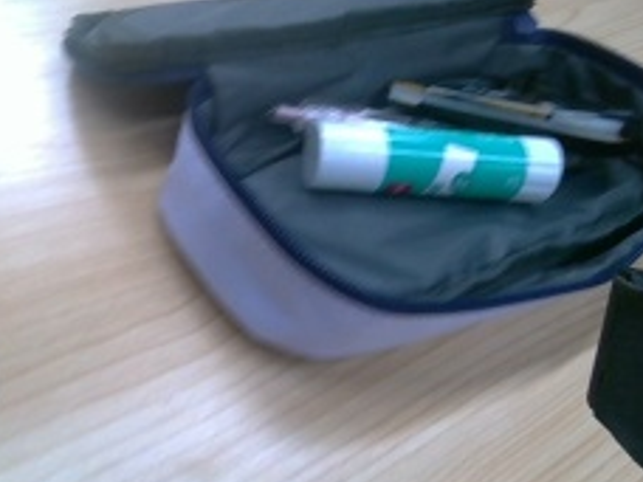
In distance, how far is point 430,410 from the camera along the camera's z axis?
19.6 centimetres

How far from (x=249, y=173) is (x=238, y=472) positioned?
0.377 ft

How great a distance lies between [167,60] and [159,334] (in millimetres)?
102

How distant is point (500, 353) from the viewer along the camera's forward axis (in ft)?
0.719

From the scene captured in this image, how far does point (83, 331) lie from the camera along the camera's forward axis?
182mm

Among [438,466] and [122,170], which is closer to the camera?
[438,466]

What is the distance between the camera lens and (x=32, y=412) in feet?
0.524

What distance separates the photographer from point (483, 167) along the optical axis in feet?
0.807

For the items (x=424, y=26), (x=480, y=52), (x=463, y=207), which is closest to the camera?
(x=463, y=207)

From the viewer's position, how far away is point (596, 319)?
0.795 feet

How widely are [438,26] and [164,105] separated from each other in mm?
124

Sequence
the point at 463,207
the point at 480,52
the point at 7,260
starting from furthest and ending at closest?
the point at 480,52
the point at 463,207
the point at 7,260

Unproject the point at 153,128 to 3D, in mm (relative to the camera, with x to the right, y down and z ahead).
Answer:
(-72, -48, 257)

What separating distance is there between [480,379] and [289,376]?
0.065m

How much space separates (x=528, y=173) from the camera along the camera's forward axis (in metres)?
0.251

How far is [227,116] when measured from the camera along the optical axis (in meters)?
0.237

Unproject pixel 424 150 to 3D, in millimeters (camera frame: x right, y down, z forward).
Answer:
(37, -33, 239)

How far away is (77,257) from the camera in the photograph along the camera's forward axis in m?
0.200

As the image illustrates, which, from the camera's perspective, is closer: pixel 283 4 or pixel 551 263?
pixel 551 263

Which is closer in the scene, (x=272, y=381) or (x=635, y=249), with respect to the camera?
(x=272, y=381)

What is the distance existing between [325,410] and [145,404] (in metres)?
0.054

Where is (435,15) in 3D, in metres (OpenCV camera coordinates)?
(0.047, -0.096, 0.279)
